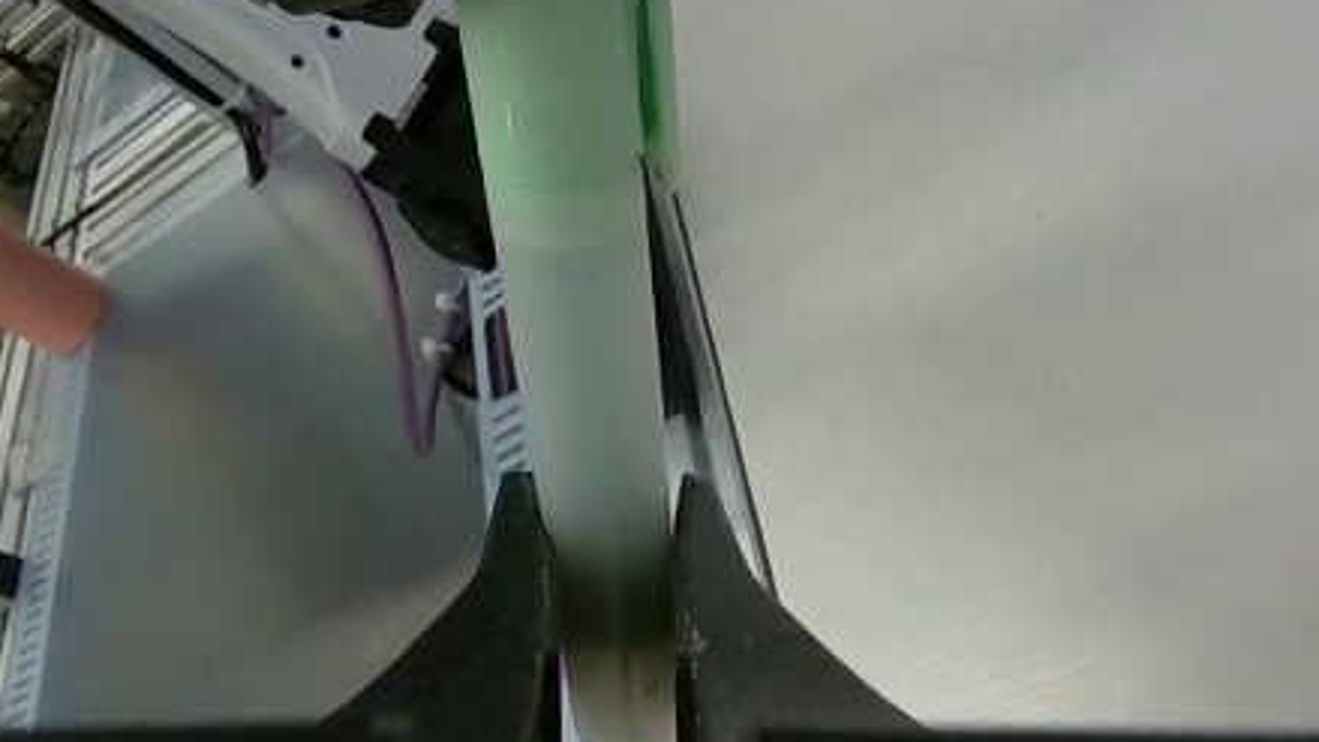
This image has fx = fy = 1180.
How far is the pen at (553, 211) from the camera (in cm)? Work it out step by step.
Real span ≈ 1.3 cm
Edges: (491, 219), (643, 200)
Apparent span = sqrt((643 - 491)^2 + (219 - 200)^2) = 153 px
Distance from the camera = focal length * real span / apparent span = 1180 * 1.3 / 153 = 10.0 cm
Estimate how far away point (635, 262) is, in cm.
10.1
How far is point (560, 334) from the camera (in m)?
0.10
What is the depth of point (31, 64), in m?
1.17
